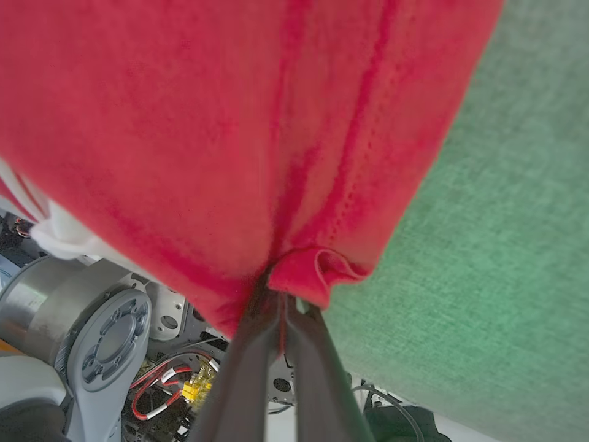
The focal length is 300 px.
How far is the spot at pixel [184, 403] from where the picture was taken?
[A] 601 millimetres
[B] 400 millimetres
[B] 400 millimetres
Camera-to-spot at pixel [92, 293] range?
[A] 285 millimetres
[B] 162 millimetres
[A] 285 millimetres
What's the depth of the spot at pixel [134, 354] in this frame?
[A] 164 millimetres
[B] 341 millimetres
[C] 237 millimetres
[D] 492 millimetres
[B] 341 millimetres
distance from the spot at pixel [127, 313] to the spot at pixel [184, 403]?
[A] 52 millimetres
[B] 180 millimetres
[C] 28 millimetres
[D] 97 millimetres
[B] 180 millimetres
how far is the spot at pixel [92, 293] from the spot at pixel [115, 403] in real life
[A] 149 millimetres
[B] 94 millimetres
[C] 60 millimetres
[D] 236 millimetres
[A] 149 millimetres
How far is the spot at pixel [134, 354] located from the spot at pixel [183, 383]?
[A] 185 millimetres
[B] 43 millimetres
[C] 89 millimetres
[D] 21 millimetres
[C] 89 millimetres
How far away from the viewer does the spot at pixel [127, 313] sit?
[A] 793 millimetres
[B] 316 millimetres
[C] 1256 millimetres
[D] 500 millimetres
[B] 316 millimetres
